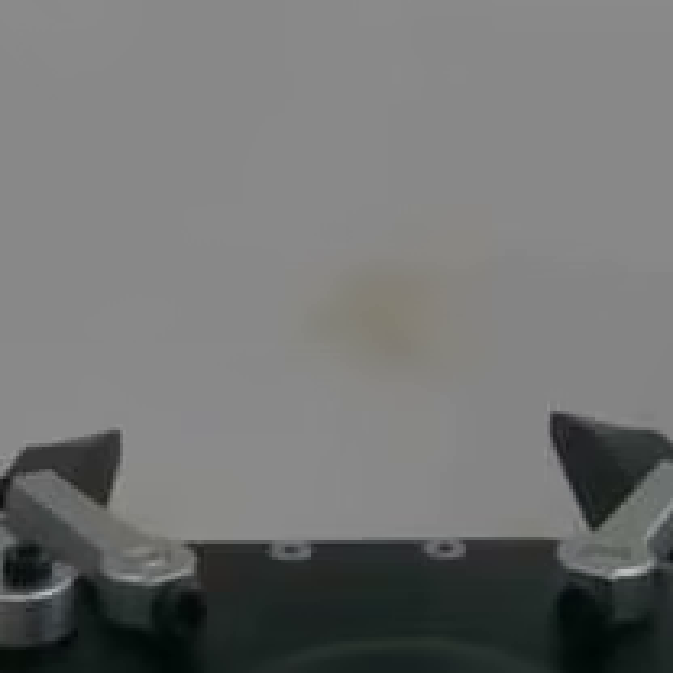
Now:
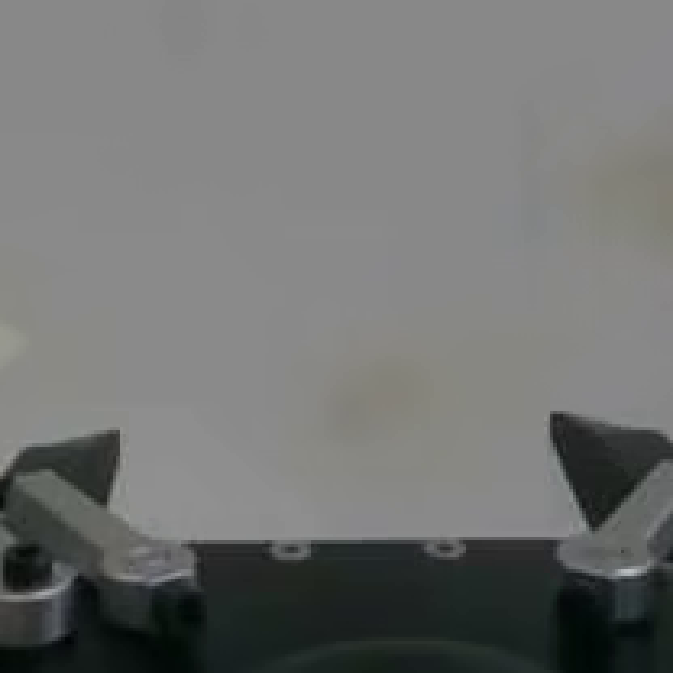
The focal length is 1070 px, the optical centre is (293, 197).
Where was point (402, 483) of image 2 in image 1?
hidden
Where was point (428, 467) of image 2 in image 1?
hidden
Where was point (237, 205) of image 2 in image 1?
out of view
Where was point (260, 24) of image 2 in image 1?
out of view
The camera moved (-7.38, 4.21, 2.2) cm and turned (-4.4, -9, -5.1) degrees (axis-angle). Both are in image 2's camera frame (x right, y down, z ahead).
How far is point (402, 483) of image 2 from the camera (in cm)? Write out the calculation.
Match in image 1: hidden, so can't triangulate
Estimated depth ~ 69.4 cm
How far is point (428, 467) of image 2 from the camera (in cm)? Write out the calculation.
Match in image 1: hidden, so can't triangulate
Estimated depth ~ 69.4 cm
